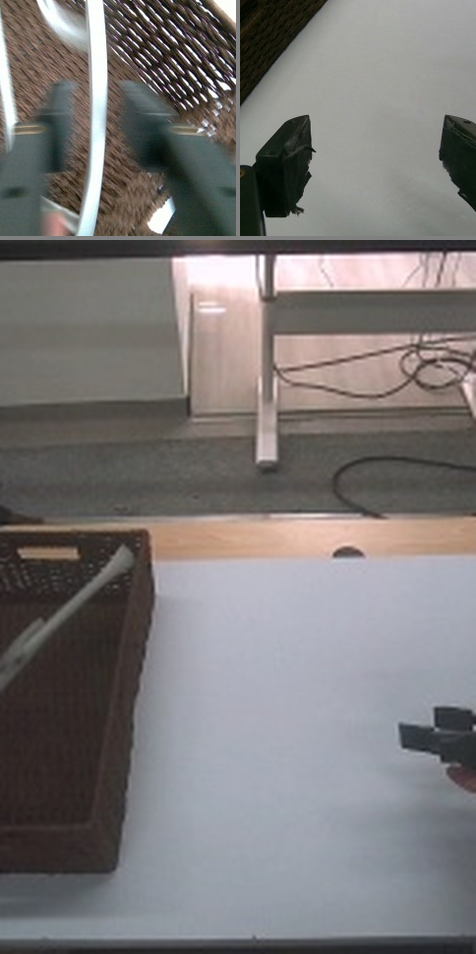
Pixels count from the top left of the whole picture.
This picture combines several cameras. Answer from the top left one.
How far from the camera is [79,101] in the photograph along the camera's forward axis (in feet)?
0.776

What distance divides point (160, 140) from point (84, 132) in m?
0.156

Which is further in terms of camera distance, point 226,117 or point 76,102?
point 76,102

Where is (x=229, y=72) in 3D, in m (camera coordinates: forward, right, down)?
(0.224, 0.106, -0.044)

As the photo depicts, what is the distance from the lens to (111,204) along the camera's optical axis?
0.716ft

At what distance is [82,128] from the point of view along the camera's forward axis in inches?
9.01

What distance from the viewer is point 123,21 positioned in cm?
25.3

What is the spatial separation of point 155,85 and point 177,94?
0.101 ft

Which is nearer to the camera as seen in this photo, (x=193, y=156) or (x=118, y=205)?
(x=193, y=156)

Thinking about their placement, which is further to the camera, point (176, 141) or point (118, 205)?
point (118, 205)

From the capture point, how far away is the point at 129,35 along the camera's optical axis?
261 millimetres

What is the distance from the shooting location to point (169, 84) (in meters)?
0.275

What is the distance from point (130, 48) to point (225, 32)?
0.106 metres

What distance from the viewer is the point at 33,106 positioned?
0.211 metres

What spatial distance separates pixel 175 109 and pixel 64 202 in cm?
18.3

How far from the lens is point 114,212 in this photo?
0.691 ft

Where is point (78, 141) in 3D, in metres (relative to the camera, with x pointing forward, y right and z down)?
(0.222, -0.042, 0.024)
